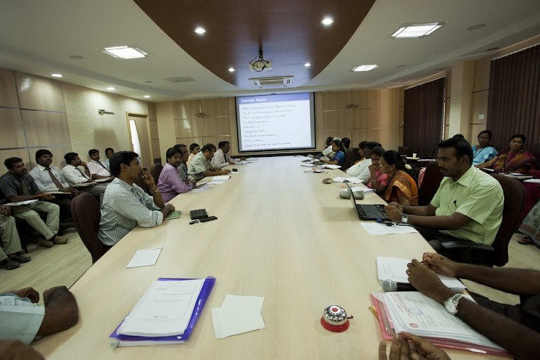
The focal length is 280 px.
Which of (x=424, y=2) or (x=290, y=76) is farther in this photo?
(x=290, y=76)

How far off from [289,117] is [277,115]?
16.0 inches

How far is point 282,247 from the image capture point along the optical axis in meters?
1.59

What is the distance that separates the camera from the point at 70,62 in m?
4.54

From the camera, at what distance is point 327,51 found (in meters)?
4.76

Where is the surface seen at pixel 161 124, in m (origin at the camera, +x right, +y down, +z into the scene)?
(-3.86, -1.98, 9.81)

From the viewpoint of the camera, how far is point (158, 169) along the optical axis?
14.3ft

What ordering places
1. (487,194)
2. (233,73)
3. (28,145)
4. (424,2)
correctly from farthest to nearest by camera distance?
(233,73) → (28,145) → (424,2) → (487,194)

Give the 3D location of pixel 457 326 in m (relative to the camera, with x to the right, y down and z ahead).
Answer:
(0.60, 0.47, 0.89)

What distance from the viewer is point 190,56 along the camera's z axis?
465 cm

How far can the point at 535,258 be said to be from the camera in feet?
9.38

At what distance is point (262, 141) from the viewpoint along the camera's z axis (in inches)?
373

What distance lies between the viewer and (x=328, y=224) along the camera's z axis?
1937 millimetres

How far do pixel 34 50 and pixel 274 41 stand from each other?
3.37 m

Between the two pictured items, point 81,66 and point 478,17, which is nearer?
point 478,17

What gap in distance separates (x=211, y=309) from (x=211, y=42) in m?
3.89

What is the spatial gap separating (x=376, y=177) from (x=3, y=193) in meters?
5.01

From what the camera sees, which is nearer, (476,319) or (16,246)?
(476,319)

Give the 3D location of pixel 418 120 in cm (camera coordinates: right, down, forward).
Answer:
(440, -178, 815)

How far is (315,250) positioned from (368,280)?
0.38m

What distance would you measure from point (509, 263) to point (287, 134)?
23.8ft

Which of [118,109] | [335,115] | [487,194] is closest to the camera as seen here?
[487,194]

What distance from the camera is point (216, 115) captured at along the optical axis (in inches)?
378
